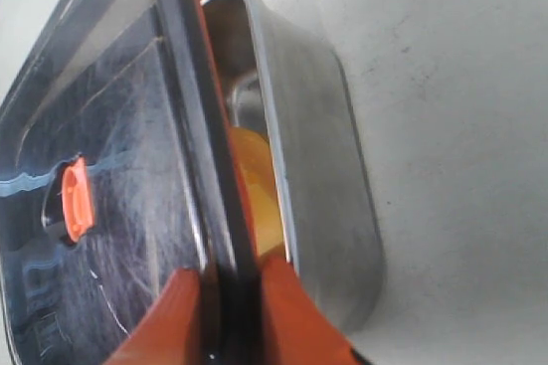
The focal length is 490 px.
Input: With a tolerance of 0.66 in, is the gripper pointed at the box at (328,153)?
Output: No
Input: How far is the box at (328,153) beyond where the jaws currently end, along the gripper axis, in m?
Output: ~0.063 m
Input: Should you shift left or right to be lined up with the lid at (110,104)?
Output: Left
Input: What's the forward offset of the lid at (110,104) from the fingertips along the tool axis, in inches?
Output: ~2.6 in
